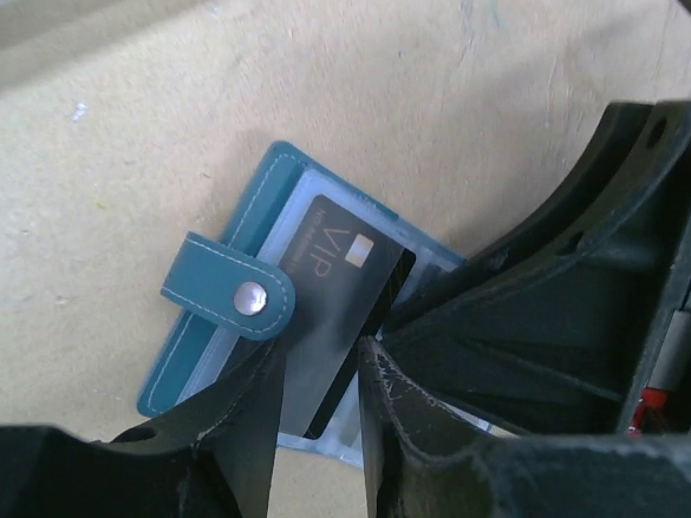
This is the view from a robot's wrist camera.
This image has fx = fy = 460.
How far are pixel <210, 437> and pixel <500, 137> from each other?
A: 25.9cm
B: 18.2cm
B
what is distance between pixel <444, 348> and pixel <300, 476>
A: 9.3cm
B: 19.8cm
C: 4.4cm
A
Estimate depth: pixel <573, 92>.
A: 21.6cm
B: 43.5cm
A
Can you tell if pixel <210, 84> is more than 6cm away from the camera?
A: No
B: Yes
B
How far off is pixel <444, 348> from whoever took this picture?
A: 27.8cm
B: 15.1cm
B
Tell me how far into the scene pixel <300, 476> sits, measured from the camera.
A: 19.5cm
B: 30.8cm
A
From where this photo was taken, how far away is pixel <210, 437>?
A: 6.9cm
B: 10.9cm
A
